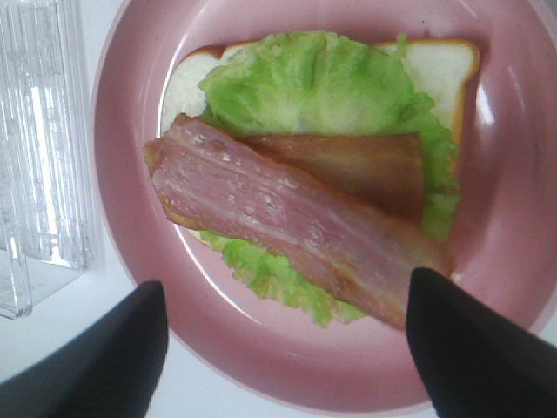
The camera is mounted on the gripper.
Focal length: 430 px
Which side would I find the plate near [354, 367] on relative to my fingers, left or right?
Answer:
The answer is right.
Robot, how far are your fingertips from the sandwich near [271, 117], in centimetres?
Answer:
The fingertips are 8.1 centimetres from the sandwich near [271, 117].
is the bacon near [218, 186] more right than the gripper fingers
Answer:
nope
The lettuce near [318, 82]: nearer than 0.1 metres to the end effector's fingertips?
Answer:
yep
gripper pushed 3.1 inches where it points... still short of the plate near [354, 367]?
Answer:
nope
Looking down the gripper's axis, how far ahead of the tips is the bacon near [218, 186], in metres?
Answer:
About 0.068 metres along the axis.
